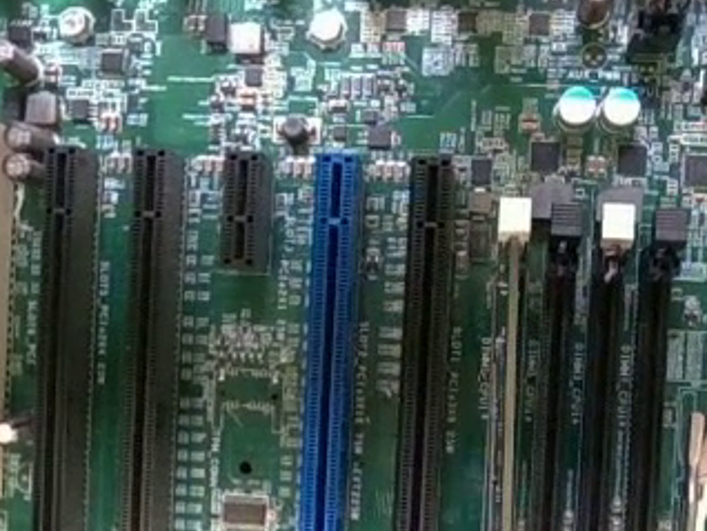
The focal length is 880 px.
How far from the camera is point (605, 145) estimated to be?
0.627 feet

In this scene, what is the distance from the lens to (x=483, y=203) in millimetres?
194

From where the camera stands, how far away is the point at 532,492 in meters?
0.18

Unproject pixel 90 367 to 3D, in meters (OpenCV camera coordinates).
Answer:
(-0.060, 0.024, 0.203)

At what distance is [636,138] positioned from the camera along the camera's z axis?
19.0 centimetres

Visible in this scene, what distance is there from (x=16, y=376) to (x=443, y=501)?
10.2 cm

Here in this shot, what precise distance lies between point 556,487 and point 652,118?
0.08 metres

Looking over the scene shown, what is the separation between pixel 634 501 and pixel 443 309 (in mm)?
58

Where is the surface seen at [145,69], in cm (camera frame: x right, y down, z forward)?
(-4.7, -4.4, 21.0)

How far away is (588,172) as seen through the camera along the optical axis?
0.627 feet

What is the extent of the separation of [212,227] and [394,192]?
0.04 m

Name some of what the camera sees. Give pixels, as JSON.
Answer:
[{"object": "ram", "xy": [510, 427]}]

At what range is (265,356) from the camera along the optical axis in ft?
0.65

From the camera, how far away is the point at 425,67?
0.20m

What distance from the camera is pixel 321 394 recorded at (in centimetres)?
18.7

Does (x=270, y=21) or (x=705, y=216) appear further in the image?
(x=270, y=21)
